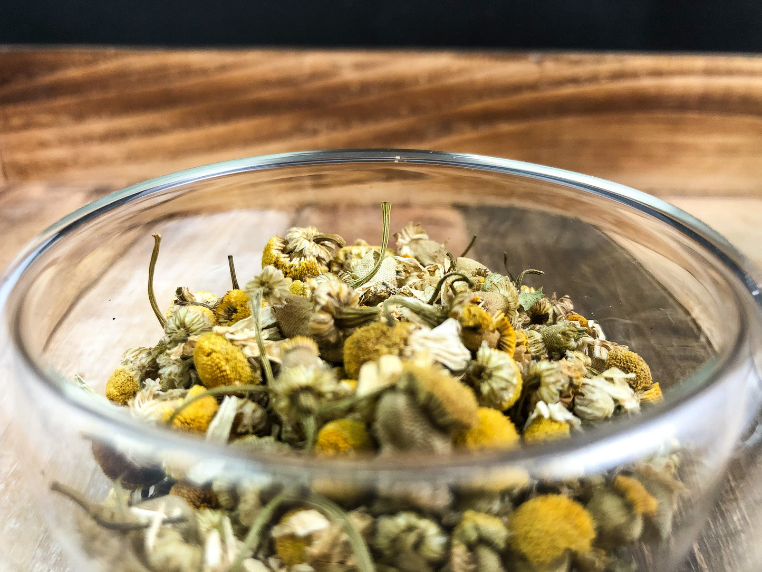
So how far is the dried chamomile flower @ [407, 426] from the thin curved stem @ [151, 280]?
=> Approximately 53 mm.
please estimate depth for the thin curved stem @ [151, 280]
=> Approximately 117 mm.
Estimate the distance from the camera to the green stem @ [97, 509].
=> Approximately 87 mm.
